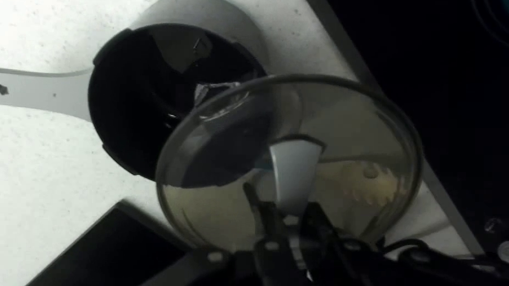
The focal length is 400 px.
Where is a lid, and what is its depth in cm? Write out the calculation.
Position in the image: (319, 109)
Edges: (157, 169), (421, 153)
Span in the image = sqrt((421 - 157)**2 + (169 - 153)**2) = 264 px
Real span ~ 10.6 cm
Distance = focal length * real span / span in the image = 400 * 10.6 / 264 = 16.1 cm
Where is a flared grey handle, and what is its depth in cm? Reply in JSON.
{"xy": [48, 92], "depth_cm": 25.1}
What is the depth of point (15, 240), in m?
0.466
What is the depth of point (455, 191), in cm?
35.4
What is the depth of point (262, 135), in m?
0.155
